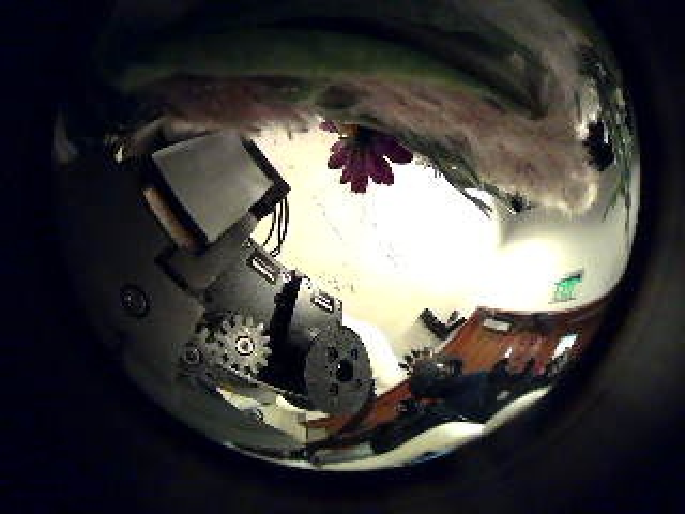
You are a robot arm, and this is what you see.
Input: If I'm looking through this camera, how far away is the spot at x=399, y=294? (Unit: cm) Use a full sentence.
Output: The estimated depth of the spot at x=399, y=294 from the camera is 103.0 centimeters.
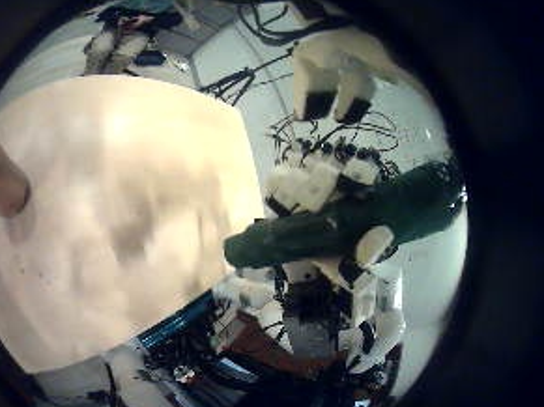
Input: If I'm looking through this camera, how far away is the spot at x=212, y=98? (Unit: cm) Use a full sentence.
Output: The estimated depth of the spot at x=212, y=98 from the camera is 53.0 centimeters.
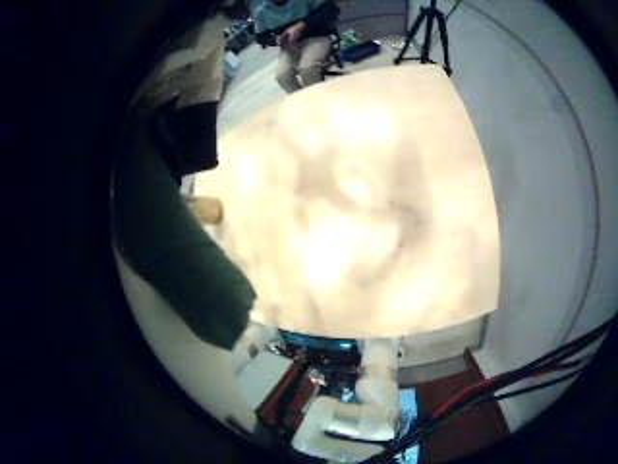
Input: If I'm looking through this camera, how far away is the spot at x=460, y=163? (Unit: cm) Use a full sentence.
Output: The estimated depth of the spot at x=460, y=163 from the camera is 31.0 centimeters.
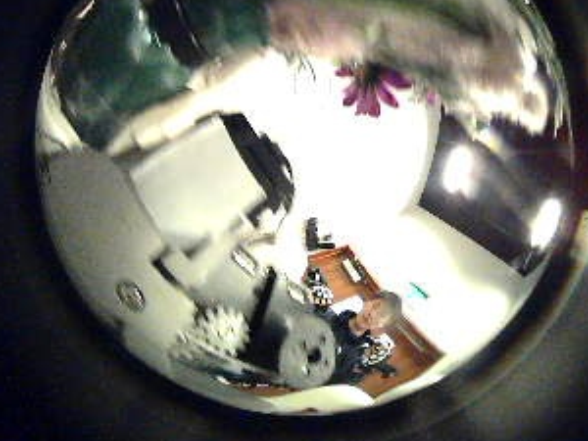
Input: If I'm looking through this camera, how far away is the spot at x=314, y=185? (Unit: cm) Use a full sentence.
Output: The estimated depth of the spot at x=314, y=185 from the camera is 124.1 centimeters.
